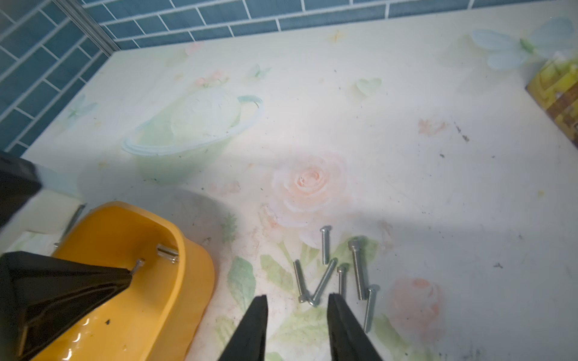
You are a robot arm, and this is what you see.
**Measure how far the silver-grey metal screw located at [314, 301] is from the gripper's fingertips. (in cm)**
approximately 10.5 cm

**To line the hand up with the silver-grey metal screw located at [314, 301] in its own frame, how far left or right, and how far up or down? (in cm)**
right 1.9 cm, down 8.3 cm

